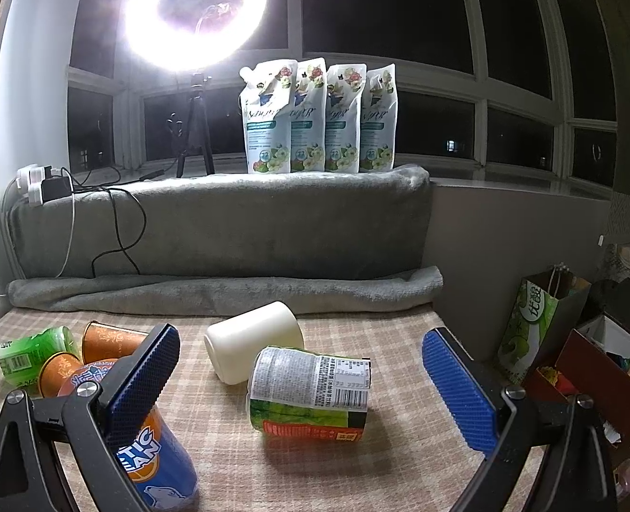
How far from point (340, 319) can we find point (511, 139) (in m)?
1.450

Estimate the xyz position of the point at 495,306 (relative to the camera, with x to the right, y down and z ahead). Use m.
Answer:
(0.403, 0.114, 0.561)

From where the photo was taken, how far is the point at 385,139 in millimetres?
526

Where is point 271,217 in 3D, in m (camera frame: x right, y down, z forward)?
(-0.064, -0.057, 0.433)

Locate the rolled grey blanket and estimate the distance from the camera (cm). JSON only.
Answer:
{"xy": [225, 291], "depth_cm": 42.4}

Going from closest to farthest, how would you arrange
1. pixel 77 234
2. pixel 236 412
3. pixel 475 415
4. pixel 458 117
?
pixel 475 415 < pixel 236 412 < pixel 77 234 < pixel 458 117

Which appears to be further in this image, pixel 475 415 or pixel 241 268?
pixel 241 268

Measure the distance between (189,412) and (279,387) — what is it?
0.419 feet

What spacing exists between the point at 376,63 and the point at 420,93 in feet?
0.807

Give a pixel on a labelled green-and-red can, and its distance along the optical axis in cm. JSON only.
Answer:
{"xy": [311, 394], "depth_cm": 21.2}

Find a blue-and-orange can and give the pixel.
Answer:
[156, 459]

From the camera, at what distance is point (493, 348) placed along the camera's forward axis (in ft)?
2.013

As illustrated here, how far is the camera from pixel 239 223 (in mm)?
430

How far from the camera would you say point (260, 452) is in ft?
0.724

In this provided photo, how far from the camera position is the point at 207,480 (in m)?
0.185

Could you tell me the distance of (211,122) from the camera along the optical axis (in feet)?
3.534

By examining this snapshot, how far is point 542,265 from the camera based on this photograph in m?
0.540

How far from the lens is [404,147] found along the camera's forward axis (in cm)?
121.0

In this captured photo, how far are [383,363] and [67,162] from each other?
3.068ft

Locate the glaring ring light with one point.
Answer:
[192, 9]

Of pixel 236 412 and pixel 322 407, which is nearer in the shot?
pixel 322 407
